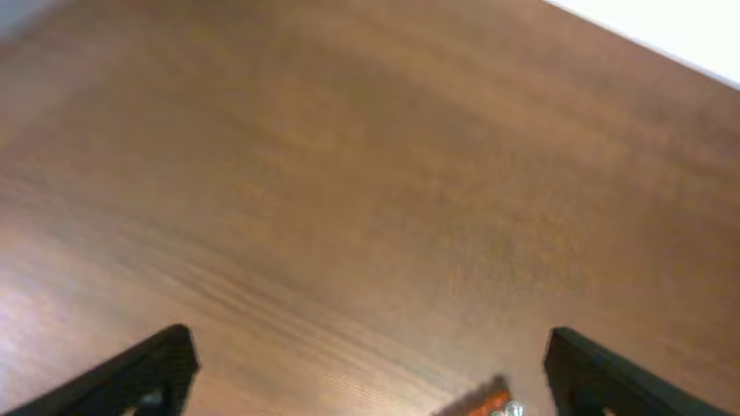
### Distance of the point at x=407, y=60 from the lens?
0.378 m

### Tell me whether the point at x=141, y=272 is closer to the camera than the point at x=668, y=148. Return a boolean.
True

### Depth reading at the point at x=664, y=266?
0.378 m

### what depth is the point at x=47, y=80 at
0.349 m

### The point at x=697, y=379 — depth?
0.369 m

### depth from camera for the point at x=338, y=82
0.370 m

